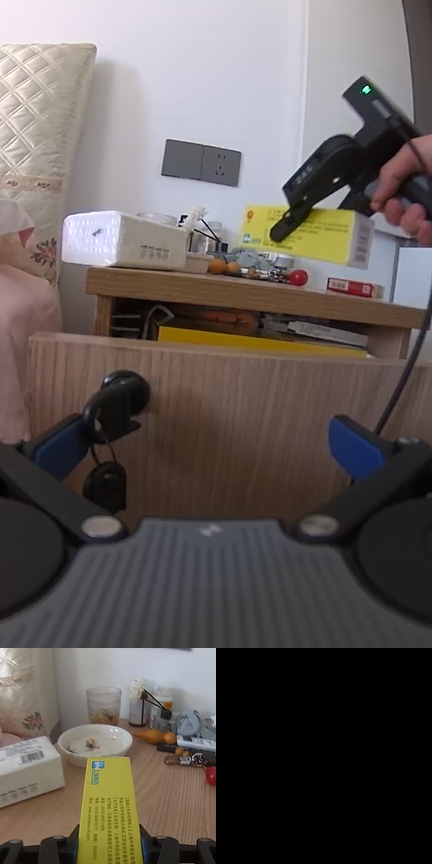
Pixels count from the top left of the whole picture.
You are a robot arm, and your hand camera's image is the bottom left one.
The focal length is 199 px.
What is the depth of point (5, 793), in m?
0.239
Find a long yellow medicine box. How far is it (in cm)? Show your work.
Location: (109, 808)
Endpoints: (80, 820), (138, 820)
Apparent size = 138 - 80 = 58 px
Actual size ~ 3.7 cm
Depth = focal length * actual size / apparent size = 199 * 3.7 / 58 = 12.7 cm
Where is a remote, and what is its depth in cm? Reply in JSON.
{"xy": [209, 746], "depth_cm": 36.2}
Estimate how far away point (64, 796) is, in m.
0.273
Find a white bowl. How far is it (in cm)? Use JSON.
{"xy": [95, 743], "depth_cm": 37.8}
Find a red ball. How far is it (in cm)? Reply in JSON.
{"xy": [214, 775], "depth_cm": 27.8}
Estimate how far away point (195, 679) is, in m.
0.391
